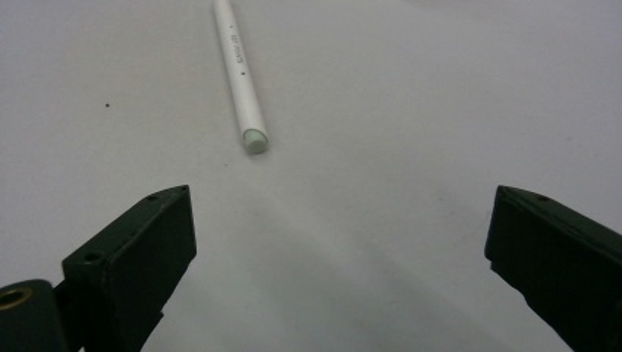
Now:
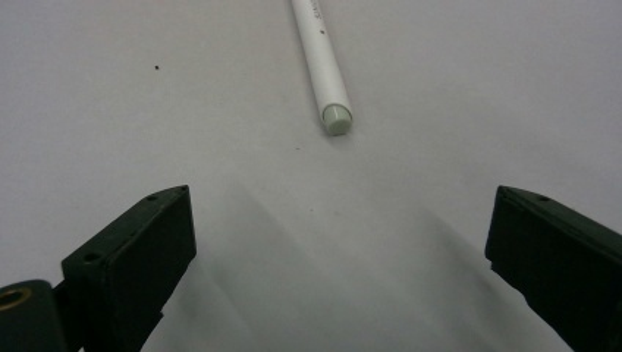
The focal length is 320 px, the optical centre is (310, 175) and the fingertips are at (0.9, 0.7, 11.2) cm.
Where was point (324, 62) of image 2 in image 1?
[246, 96]
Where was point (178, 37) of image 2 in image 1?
[126, 80]
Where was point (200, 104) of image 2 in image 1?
[144, 134]
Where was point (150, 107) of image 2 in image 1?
[100, 138]
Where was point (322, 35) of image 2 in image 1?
[242, 76]
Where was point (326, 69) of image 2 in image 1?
[247, 102]
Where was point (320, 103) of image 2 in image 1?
[241, 128]
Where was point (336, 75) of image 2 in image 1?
[254, 106]
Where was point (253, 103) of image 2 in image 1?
[189, 131]
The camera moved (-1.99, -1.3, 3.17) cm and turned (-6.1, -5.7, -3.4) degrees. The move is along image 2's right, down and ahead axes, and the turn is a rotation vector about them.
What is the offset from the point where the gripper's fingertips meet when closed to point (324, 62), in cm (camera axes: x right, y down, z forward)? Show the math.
Same point in image 1: (246, 96)
Lens distortion: small
With the camera's turn undone = (246, 96) rotated by (6.1, 5.7, 3.4) degrees = (283, 57)
Disparity in x = 283 - 324 = -41 px
Pixels from centre = 283 - 310 = -27 px
Depth = (focal length × move right - pixels from centre × move ahead) / disparity = (320 × (-1.99) - (-27) × 3.17) / (-41) = (-636.8 - (-85.59)) / (-41) = -551.21 / (-41) = 13.4 cm
Right of the camera = (x - centre x) × depth / focal length = (324 - 310) × 13.4 / 320 = 0.6 cm
Down from the camera = (y - centre y) × depth / focal length = (62 - 175) × 13.4 / 320 = -4.7 cm
From the fingertips = (right, down, depth) - fingertips = (0.6, -4.7, 13.4) - (0.9, 0.7, 11.2) = (-0.3, -5.4, 2.2) cm
Would the fingertips close on that exact spot? no
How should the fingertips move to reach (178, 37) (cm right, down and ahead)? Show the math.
Same point in image 1: (126, 80)
Lens distortion: small
With the camera's turn undone = (126, 80) rotated by (6.1, 5.7, 3.4) degrees = (167, 38)
Disparity in x = 167 - 178 = -11 px
Pixels from centre = 167 - 310 = -143 px
Depth = (focal length × move right - pixels from centre × move ahead) / disparity = (320 × (-1.99) - (-143) × 3.17) / (-11) = (-636.8 - (-453.31)) / (-11) = -183.49 / (-11) = 16.7 cm
Right of the camera = (x - centre x) × depth / focal length = (178 - 310) × 16.7 / 320 = -6.9 cm
Down from the camera = (y - centre y) × depth / focal length = (37 - 175) × 16.7 / 320 = -7.2 cm
From the fingertips = (right, down, depth) - fingertips = (-6.9, -7.2, 16.7) - (0.9, 0.7, 11.2) = (-7.8, -7.9, 5.5) cm
Would the fingertips close on that exact spot? no
